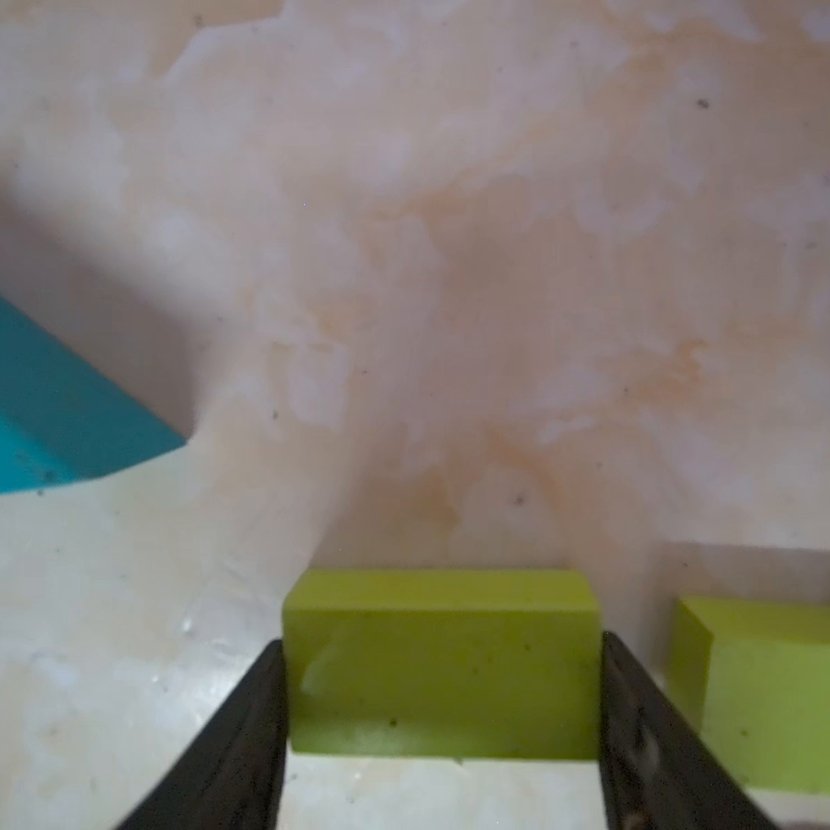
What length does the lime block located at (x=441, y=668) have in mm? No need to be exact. about 59 millimeters
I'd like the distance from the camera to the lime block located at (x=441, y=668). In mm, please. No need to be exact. about 87 millimeters
